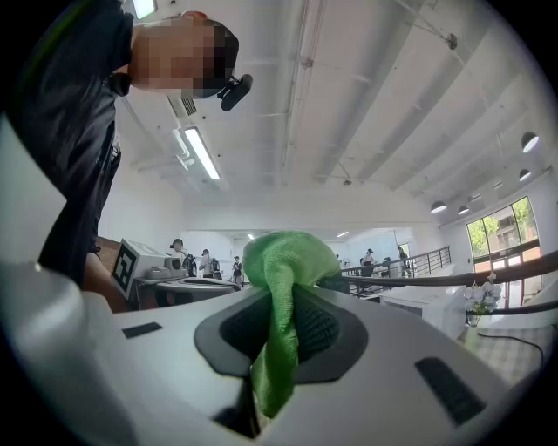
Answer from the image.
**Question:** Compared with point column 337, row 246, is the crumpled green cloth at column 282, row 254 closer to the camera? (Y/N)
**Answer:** Y.

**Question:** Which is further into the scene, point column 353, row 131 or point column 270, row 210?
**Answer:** point column 270, row 210

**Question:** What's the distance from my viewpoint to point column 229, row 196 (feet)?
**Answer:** 11.6

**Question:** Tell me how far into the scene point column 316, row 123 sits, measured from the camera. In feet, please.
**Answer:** 6.7

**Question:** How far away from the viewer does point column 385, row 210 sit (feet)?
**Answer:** 12.0

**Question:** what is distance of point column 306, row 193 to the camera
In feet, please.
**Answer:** 11.9

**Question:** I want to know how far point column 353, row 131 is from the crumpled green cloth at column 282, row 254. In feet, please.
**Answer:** 9.8

